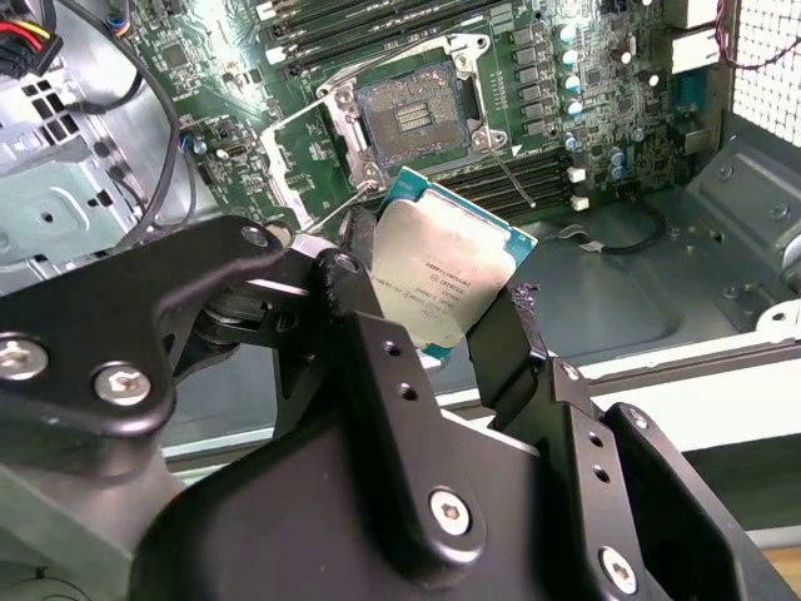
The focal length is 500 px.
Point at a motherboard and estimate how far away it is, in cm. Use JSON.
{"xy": [530, 105], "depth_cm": 28.8}
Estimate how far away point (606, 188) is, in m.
0.323
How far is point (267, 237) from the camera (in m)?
0.105
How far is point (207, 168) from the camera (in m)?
0.318
